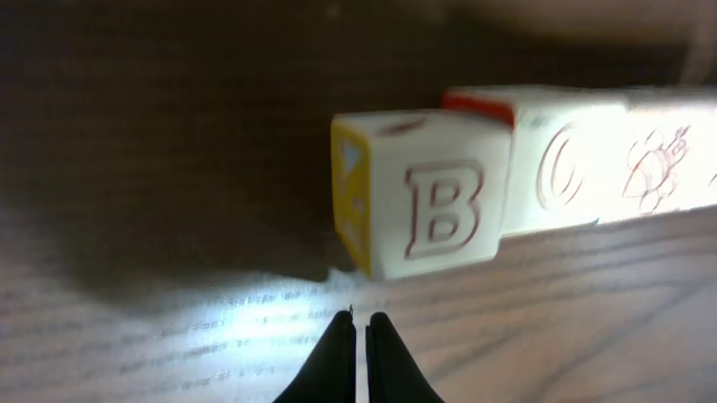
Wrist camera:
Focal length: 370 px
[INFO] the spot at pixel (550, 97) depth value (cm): 7.9
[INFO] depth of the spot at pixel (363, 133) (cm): 6.8
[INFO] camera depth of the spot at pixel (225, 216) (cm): 9.0
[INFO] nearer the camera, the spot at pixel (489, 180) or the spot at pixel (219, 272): spot at pixel (489, 180)
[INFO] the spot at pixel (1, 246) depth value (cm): 7.7
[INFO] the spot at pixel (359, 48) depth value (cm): 8.6
